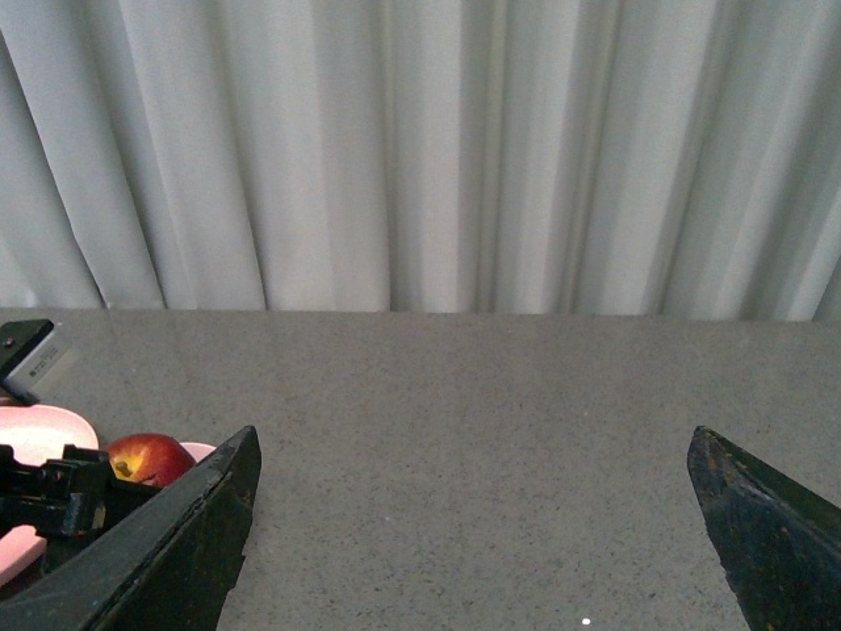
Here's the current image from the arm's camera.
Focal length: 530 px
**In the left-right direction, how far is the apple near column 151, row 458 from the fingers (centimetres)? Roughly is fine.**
It comes to 20 cm left.

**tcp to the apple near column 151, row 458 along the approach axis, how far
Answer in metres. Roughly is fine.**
Approximately 0.20 m.

